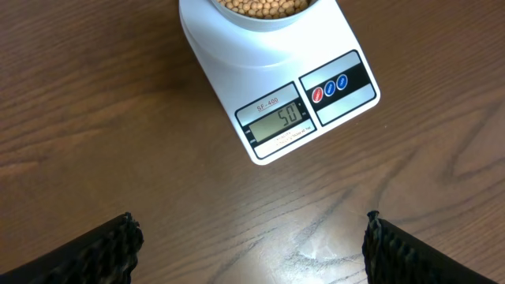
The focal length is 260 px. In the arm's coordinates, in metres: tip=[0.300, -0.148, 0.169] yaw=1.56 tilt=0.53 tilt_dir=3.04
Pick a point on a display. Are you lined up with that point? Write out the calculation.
Display: pixel (286, 115)
Spot straight below the gripper: (244, 186)
Gap right in the image ≈ 0.040 m
Gap up in the image ≈ 0.072 m
Image right, in the arm's axes = (cos(yaw), sin(yaw)) = (cos(1.56), sin(1.56)) = (0.011, 1.000)
Image up, in the arm's axes = (-sin(yaw), cos(yaw)) = (-1.000, 0.011)
Move = gap right × image right + gap up × image up = 0.040 × (0.011, 1.000) + 0.072 × (-1.000, 0.011) = (-0.072, 0.041) m
New position = tip + move = (0.300, -0.148) + (-0.072, 0.041) = (0.228, -0.107) m
Distance to move = √((-0.072)² + 0.041²) = 0.083 m
Lined up (within 0.02 m)? 0.083 ≥ 0.02, so no
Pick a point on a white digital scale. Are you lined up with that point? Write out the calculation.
White digital scale: pixel (289, 76)
Spot straight below the gripper: (244, 186)
Gap right in the image ≈ 0.043 m
Gap up in the image ≈ 0.111 m
Image right, in the arm's axes = (cos(yaw), sin(yaw)) = (cos(1.56), sin(1.56)) = (0.011, 1.000)
Image up, in the arm's axes = (-sin(yaw), cos(yaw)) = (-1.000, 0.011)
Move = gap right × image right + gap up × image up = 0.043 × (0.011, 1.000) + 0.111 × (-1.000, 0.011) = (-0.111, 0.044) m
New position = tip + move = (0.300, -0.148) + (-0.111, 0.044) = (0.189, -0.104) m
Distance to move = √((-0.111)² + 0.044²) = 0.119 m
Lined up (within 0.02 m)? 0.119 ≥ 0.02, so no
